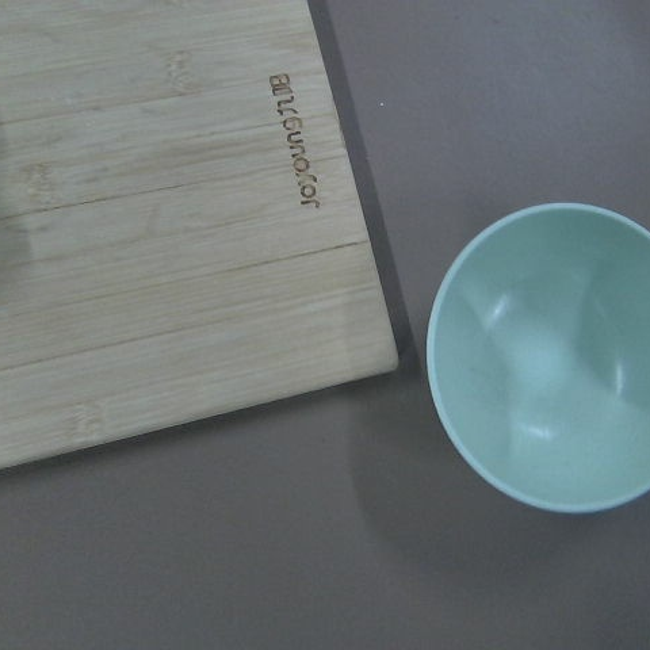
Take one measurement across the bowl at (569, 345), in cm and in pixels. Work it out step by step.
Actual size ≈ 13.6 cm
Opposite edges: (557, 203), (581, 511)
Size in the image = √((581 − 557)² + (511 − 203)²) = 309 px
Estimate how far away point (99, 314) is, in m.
0.284
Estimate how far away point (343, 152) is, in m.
0.313
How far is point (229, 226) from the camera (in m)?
0.299
